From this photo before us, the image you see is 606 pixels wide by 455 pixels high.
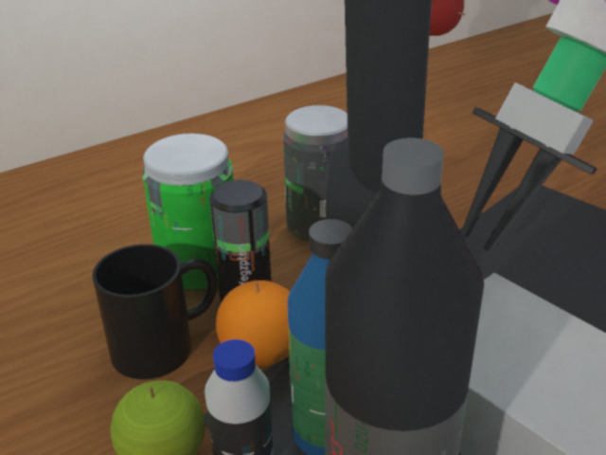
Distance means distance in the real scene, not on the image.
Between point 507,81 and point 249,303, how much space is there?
2.426 feet

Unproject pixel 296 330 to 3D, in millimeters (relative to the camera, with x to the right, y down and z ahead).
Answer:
(-4, 74, 536)

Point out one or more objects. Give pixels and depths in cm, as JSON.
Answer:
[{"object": "bottle", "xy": [401, 317], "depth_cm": 38.1}, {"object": "can", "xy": [240, 234], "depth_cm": 67.9}]

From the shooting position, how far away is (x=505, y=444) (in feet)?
1.82

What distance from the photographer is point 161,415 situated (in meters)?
0.56

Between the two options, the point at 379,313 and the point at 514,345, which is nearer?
the point at 379,313

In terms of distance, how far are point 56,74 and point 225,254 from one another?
0.44 meters

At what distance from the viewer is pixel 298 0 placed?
44.57 inches

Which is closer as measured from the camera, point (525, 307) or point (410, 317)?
point (410, 317)

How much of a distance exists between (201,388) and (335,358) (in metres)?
0.27

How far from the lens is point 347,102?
0.61 m

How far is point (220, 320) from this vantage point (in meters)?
0.66

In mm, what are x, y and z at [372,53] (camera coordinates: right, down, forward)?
(51, -128, 549)

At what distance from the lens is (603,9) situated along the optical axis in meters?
0.58

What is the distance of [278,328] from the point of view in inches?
25.45

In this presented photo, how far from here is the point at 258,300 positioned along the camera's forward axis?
2.141 ft

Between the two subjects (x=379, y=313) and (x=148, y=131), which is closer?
(x=379, y=313)

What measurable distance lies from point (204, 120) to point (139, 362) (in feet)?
1.73
